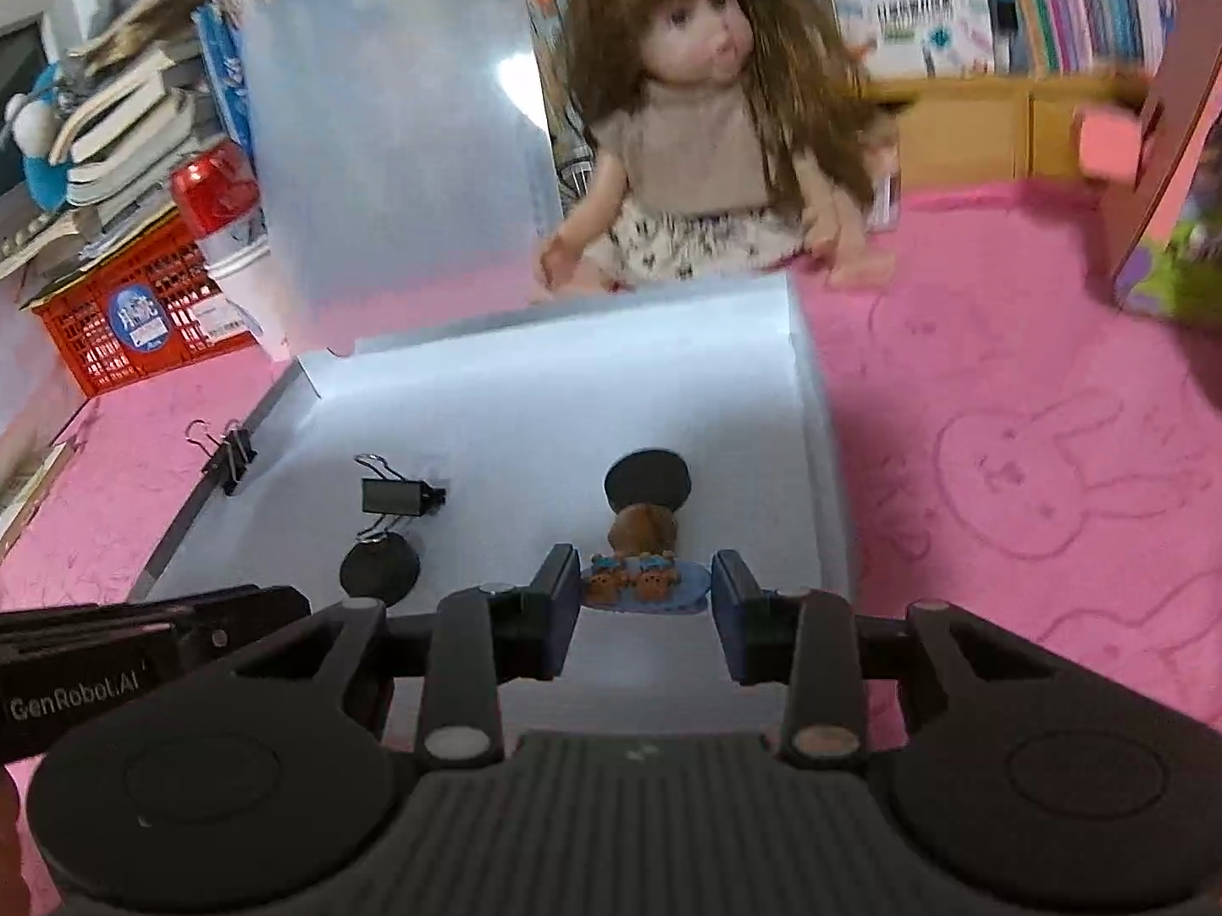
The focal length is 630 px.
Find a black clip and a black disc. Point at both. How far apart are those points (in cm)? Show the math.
Black clip: at (229, 456), depth: about 28.7 cm
Black disc: at (653, 476), depth: about 24.5 cm
Gap across the image: about 22.6 cm
Depth gap = 28.7 - 24.5 = 4.2 cm
Distance = sqrt(gap across the image^2 + depth gap^2) = sqrt(22.6^2 + 4.2^2) = 23.0 cm
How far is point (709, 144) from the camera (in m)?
0.341
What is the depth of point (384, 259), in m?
0.403
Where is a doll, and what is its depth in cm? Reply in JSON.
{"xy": [710, 82], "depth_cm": 31.4}
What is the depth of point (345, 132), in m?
0.380
